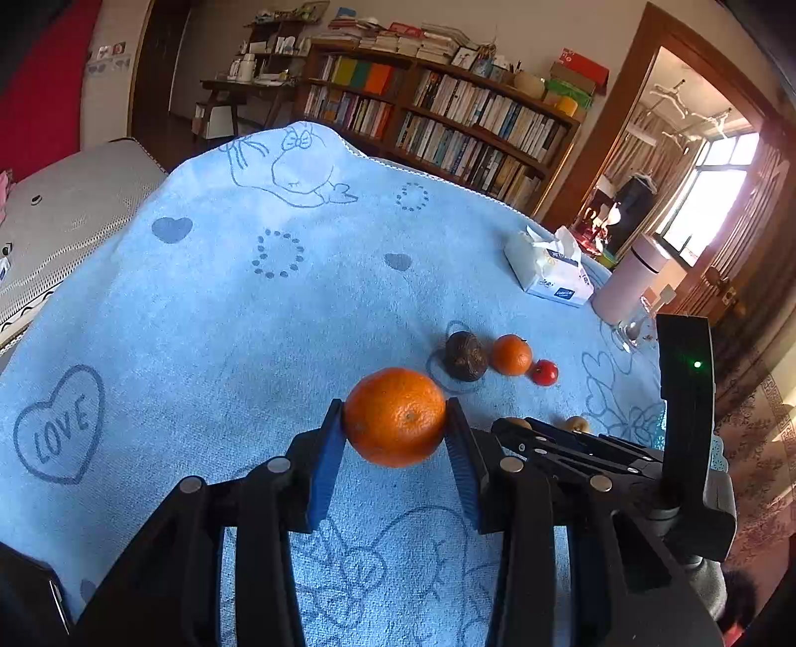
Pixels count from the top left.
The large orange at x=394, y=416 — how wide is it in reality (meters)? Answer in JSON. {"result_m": 0.038}
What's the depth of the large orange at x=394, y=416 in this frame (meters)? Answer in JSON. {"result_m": 0.102}
